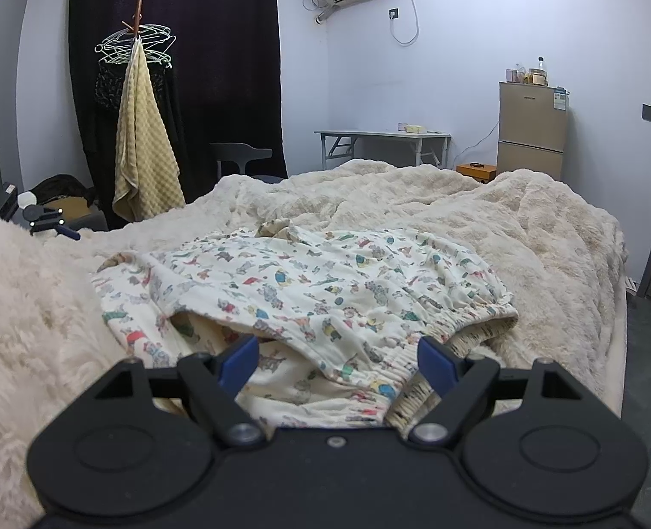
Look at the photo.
the tan two-door fridge at pixel 533,128 z distance from camera - 4.1 feet
the spot at 343,156 z distance from camera - 8.7 feet
the spot at 390,42 z distance from camera - 7.1 feet
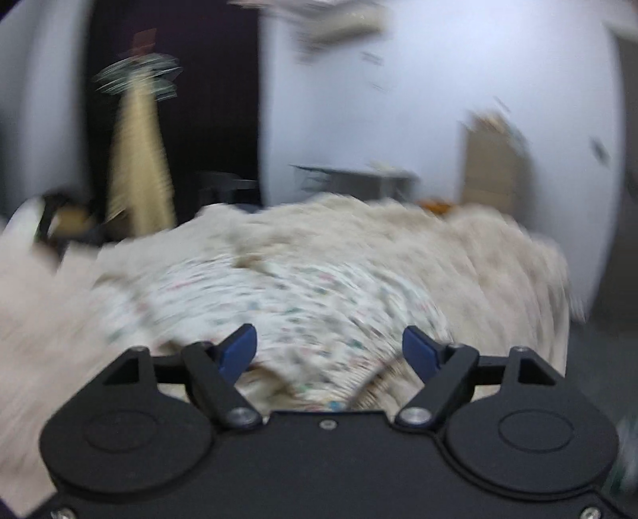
the cream blanket at pixel 459,256 z distance from camera - 2.2 feet
the dark rack at pixel 351,182 z distance from camera - 7.9 feet
the spot at 150,178 z distance from camera - 4.7 feet
